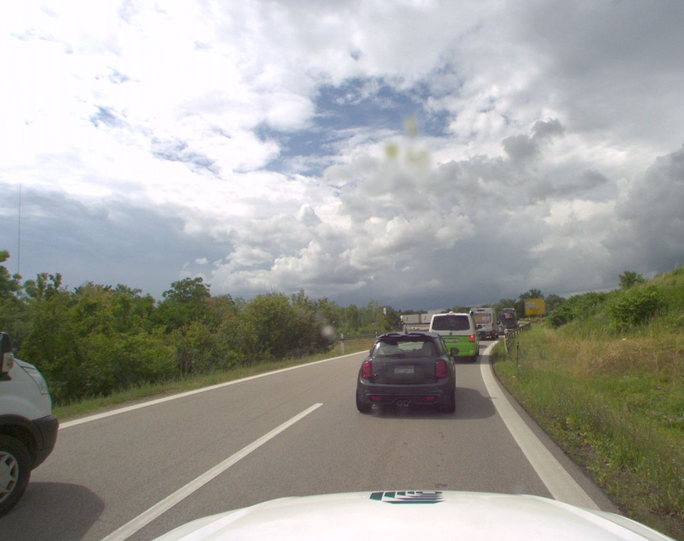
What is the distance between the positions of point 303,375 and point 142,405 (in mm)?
5532

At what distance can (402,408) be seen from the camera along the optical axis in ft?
25.2

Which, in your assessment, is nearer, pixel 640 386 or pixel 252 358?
pixel 640 386

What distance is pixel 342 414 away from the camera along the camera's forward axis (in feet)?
24.5

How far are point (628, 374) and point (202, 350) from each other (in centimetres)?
2003

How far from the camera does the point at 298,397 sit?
9.56 meters

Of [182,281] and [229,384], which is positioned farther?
[182,281]

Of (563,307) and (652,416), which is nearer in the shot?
(652,416)

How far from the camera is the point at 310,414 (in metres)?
7.54

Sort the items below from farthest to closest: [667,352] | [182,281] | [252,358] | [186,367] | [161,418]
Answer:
[182,281], [252,358], [186,367], [667,352], [161,418]

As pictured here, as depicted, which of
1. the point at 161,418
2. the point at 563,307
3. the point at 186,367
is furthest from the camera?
the point at 563,307

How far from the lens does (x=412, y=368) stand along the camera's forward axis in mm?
7167

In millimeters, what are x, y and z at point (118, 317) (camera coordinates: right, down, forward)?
(-10115, 2249, 21721)

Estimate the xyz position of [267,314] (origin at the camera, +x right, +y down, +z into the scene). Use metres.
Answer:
(-4.67, 2.88, 29.33)

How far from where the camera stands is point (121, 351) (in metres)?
17.4

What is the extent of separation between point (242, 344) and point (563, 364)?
2032 centimetres

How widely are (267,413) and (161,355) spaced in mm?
13950

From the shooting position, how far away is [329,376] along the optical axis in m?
13.3

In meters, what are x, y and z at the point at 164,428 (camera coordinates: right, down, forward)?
(-2.76, 2.46, 7.13)

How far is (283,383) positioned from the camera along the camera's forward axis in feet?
39.8

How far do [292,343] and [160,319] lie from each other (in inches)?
1582

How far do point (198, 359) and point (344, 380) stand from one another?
13.0 meters

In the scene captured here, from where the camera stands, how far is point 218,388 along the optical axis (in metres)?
11.4
